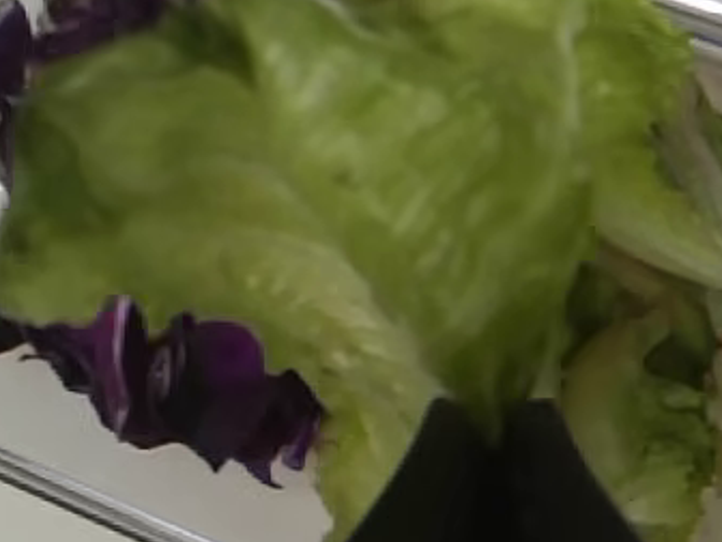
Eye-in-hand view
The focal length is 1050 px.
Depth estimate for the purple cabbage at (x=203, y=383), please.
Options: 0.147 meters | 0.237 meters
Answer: 0.237 meters
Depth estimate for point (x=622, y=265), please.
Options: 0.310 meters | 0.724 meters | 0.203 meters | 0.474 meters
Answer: 0.203 meters
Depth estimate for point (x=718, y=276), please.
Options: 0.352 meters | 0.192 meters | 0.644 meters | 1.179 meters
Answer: 0.192 meters
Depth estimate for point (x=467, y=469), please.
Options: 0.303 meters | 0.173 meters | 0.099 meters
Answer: 0.099 meters
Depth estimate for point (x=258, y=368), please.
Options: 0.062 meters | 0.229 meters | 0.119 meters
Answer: 0.229 meters
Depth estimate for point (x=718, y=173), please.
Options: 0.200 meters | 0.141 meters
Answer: 0.200 meters
